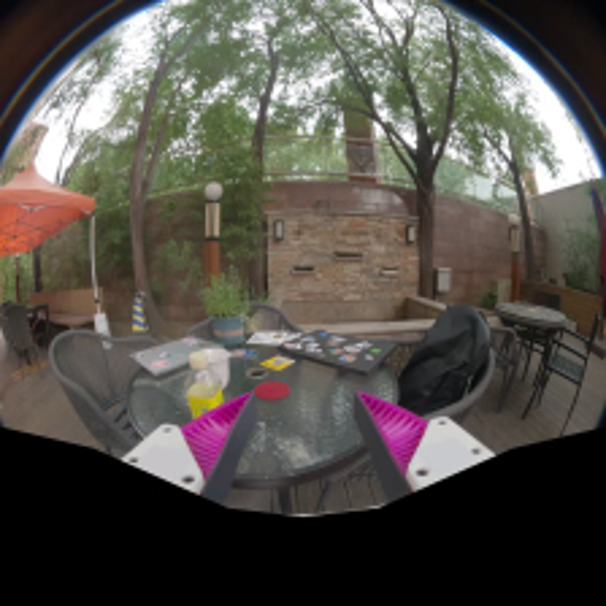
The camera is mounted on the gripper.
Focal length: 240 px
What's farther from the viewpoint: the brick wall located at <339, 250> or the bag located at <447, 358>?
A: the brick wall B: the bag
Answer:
A: the brick wall
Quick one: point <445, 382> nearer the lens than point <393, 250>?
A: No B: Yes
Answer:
B: Yes
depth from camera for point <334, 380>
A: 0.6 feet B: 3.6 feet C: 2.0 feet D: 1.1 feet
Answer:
C: 2.0 feet
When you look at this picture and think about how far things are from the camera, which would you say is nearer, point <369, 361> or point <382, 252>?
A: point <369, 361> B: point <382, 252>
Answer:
A: point <369, 361>
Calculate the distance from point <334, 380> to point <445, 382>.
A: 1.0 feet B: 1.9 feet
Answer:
A: 1.0 feet
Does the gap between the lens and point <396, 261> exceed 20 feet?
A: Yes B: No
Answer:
B: No
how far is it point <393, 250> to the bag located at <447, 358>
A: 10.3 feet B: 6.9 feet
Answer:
A: 10.3 feet
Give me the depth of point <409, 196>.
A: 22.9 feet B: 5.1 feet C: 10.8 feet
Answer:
C: 10.8 feet
